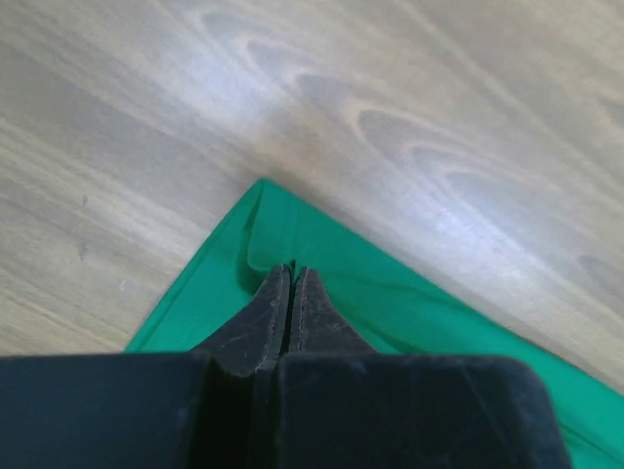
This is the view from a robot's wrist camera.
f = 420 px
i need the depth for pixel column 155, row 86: 20 centimeters
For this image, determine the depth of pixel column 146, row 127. 20 centimeters
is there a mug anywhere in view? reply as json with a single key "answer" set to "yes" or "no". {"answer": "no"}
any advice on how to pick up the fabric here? pinch a corner or fold and lift slowly
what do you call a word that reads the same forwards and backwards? it's called a palindrome.
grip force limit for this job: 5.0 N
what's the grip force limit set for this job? 5.0 N
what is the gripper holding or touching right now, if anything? it looks like the fingertips are at a fold of the green cloth, touching or pinching it.
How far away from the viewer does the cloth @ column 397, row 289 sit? 23 centimeters
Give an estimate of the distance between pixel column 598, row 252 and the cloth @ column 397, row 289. 12 centimeters
